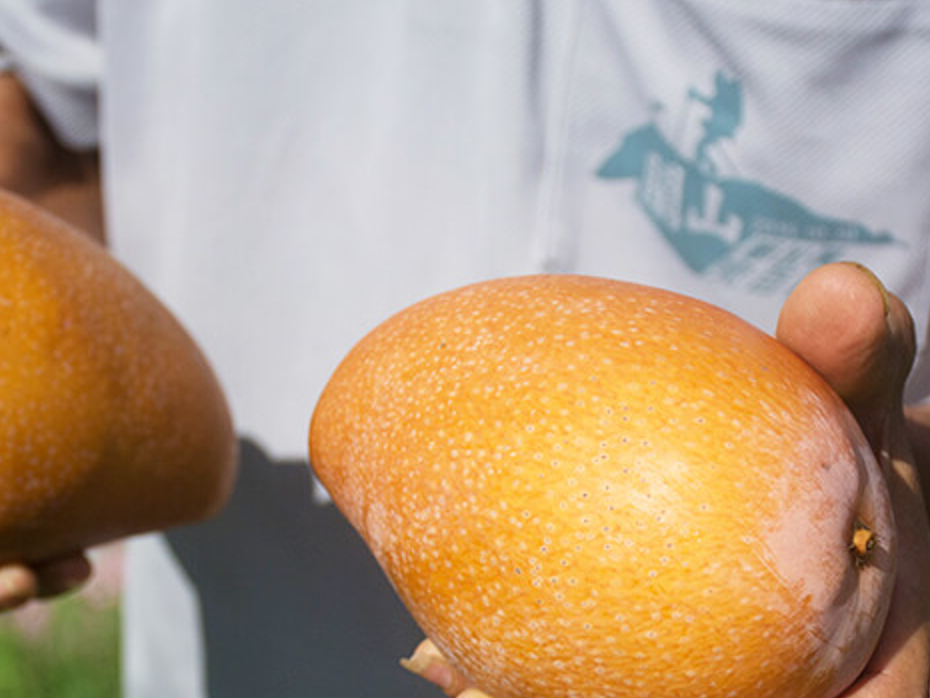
How far does the camera sit from the mango at (615, 505) in cm? No need to be exact.
=> 57 centimeters.
